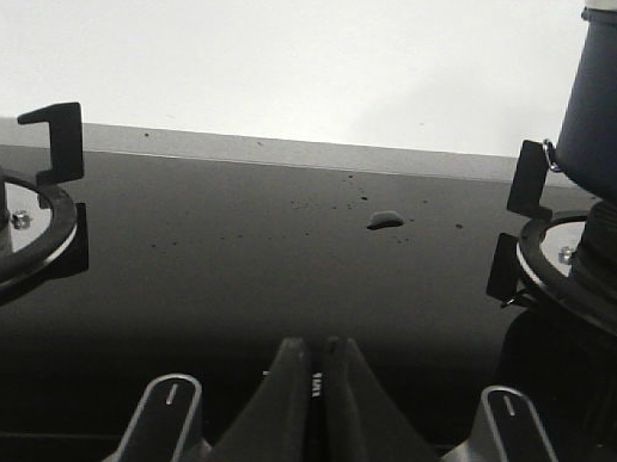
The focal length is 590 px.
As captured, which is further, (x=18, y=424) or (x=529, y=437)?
(x=18, y=424)

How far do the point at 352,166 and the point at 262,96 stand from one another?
0.113 metres

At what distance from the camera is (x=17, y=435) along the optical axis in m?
0.208

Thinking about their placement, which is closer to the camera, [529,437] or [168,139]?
[529,437]

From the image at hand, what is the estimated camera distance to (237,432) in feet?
0.261

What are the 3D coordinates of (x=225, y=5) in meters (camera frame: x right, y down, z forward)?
(-0.072, -0.197, 0.511)

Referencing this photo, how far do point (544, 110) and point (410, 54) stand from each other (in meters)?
0.145

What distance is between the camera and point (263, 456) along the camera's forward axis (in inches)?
2.91

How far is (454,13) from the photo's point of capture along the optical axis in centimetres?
52.4

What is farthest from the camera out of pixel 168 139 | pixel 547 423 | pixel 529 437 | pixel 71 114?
pixel 168 139

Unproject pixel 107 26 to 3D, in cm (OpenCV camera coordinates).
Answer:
(-17.5, -17.8, 51.4)

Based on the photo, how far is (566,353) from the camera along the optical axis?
28.0 cm

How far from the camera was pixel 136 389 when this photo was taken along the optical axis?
233mm

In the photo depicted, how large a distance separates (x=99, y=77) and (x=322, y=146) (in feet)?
0.690

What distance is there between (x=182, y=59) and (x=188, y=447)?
17.32 inches

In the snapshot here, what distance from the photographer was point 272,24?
521mm

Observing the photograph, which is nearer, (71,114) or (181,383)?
(181,383)

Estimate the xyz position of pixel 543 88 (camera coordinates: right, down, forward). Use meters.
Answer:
(0.224, -0.136, 0.558)

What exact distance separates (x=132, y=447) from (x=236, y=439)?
3.06 inches

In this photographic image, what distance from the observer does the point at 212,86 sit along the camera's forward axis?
0.542 m

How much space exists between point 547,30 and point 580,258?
28.6cm

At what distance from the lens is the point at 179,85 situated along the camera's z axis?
0.540 metres

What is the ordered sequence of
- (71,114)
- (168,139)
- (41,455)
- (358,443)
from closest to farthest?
(358,443) < (41,455) < (71,114) < (168,139)
